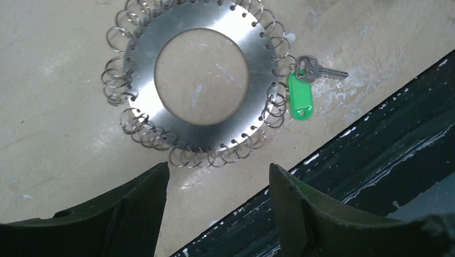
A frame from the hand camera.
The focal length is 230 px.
Estimate how far from the lens the green key is. Use inches. A rough figure will do.
9 in.
